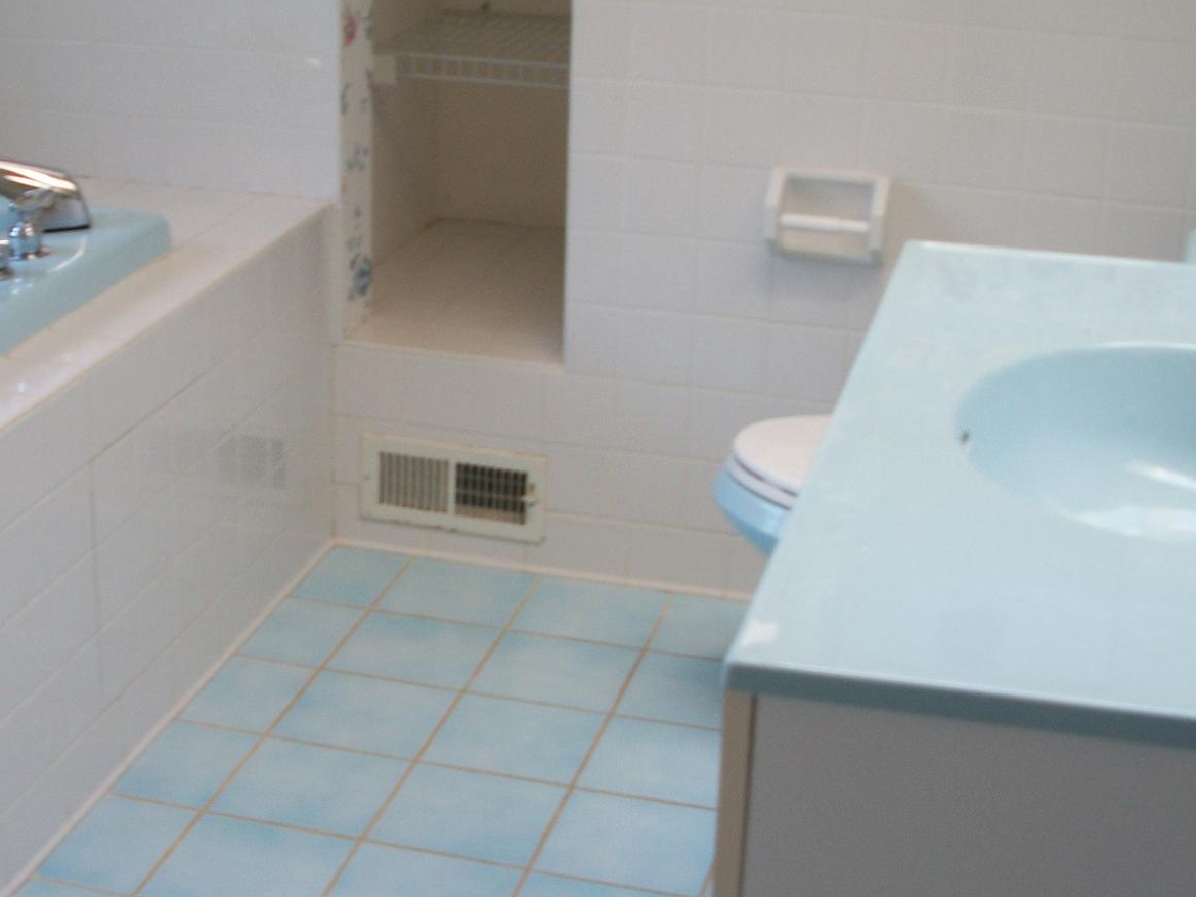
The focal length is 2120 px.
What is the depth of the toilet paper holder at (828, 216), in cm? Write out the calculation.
Edge pixels: (767, 216), (886, 216)
True size ≈ 16.1 cm
Size in pixels = 886 − 767 = 119 px
Depth = focal length × true size ÷ size in pixels = 2120 × 16.1 ÷ 119 = 286.8 cm
